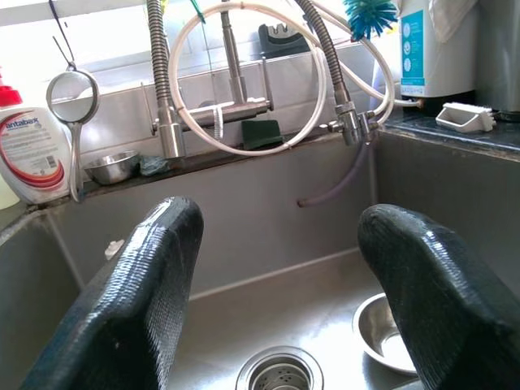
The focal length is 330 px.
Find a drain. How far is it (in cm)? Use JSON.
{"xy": [280, 367], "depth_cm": 41.4}
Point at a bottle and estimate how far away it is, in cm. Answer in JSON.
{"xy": [35, 140], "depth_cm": 43.8}
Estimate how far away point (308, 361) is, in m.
0.408
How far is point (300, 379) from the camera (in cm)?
40.1
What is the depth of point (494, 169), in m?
0.322
